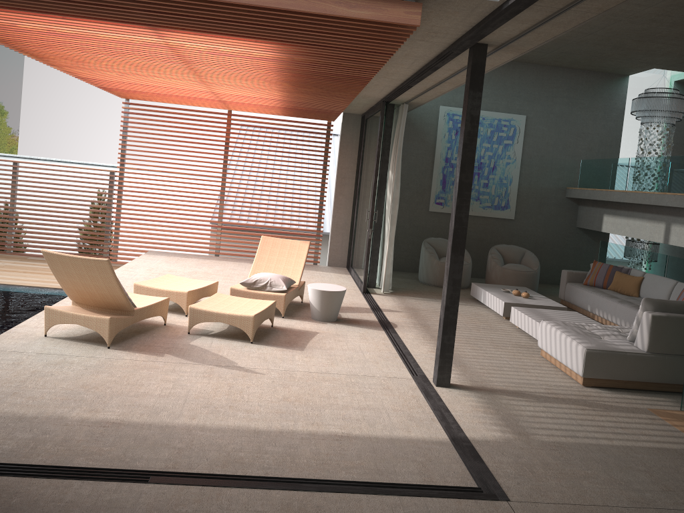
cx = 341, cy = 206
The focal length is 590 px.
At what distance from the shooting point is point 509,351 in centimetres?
650

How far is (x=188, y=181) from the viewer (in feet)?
62.9

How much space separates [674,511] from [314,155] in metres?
8.75

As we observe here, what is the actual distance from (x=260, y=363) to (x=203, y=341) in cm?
80

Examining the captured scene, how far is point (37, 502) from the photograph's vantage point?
286 cm

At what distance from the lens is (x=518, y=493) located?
3414 millimetres

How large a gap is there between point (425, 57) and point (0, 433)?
4.57m

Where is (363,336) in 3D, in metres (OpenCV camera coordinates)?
(0.23, 1.44, 6.57)

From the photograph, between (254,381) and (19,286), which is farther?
(19,286)

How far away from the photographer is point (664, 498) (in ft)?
11.6

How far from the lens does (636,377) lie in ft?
18.0

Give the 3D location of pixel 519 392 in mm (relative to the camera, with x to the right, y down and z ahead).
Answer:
(1551, 1622, 5162)

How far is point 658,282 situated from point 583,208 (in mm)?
3384

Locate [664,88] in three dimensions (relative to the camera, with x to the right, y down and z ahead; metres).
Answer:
(6.10, -2.24, 11.15)

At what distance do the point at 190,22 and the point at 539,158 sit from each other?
346 inches

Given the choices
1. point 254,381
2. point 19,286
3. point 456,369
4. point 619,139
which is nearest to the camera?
point 254,381

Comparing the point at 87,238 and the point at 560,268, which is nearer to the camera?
the point at 87,238

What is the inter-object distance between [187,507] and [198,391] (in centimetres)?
160

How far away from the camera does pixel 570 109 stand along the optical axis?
1167cm

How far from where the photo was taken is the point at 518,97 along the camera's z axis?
1156 centimetres

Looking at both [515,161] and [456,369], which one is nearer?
[456,369]

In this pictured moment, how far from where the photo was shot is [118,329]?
538 centimetres

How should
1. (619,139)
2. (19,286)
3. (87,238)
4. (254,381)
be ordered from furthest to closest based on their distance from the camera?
(619,139)
(87,238)
(19,286)
(254,381)
